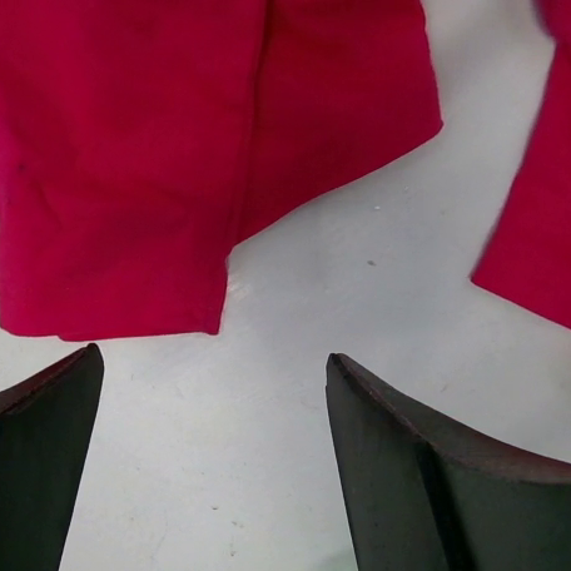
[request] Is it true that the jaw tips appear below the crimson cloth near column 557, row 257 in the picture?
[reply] Yes
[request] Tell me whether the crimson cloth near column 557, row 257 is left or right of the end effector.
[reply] Right
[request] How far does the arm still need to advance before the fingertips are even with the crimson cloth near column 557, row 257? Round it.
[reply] About 0.07 metres
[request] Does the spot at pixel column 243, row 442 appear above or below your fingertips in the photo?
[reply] Below
